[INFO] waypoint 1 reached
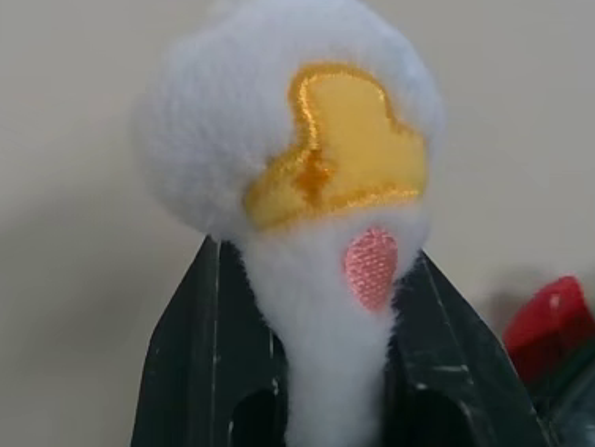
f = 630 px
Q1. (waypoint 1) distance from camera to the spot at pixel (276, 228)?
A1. 67 mm

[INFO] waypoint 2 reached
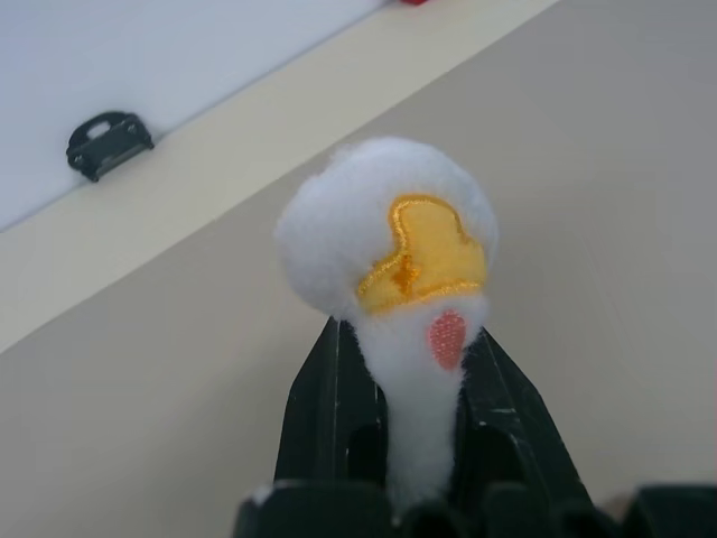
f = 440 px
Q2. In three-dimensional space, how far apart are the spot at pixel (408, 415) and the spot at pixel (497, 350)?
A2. 20 mm

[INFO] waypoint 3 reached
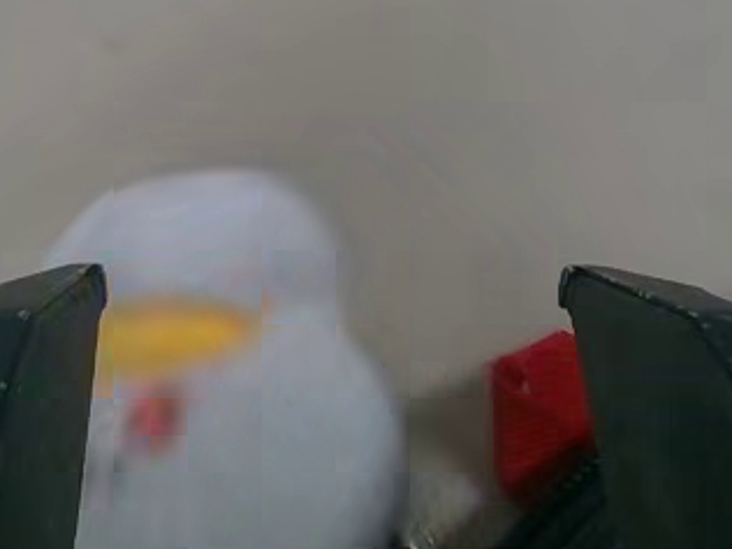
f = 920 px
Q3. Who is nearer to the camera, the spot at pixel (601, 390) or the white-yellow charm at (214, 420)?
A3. the spot at pixel (601, 390)

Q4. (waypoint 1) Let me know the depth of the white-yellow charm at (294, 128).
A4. 67 mm

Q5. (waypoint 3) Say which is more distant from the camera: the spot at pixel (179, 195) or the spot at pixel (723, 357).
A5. the spot at pixel (179, 195)

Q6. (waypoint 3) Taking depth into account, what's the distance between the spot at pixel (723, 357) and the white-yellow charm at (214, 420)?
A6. 80 mm

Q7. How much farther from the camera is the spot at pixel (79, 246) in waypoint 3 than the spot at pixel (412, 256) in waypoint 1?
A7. 88 mm

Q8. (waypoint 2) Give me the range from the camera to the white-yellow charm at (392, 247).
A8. 68 mm

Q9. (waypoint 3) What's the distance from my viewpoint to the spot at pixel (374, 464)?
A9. 139 mm

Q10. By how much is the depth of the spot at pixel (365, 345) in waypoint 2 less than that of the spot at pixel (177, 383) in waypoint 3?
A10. 70 mm

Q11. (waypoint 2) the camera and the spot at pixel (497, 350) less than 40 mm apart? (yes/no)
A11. no

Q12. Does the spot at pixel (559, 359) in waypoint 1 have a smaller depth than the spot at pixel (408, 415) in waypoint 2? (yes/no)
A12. no

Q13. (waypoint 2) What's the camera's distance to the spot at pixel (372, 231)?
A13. 69 mm

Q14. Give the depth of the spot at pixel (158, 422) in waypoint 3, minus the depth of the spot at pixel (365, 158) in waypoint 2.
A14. 60 mm

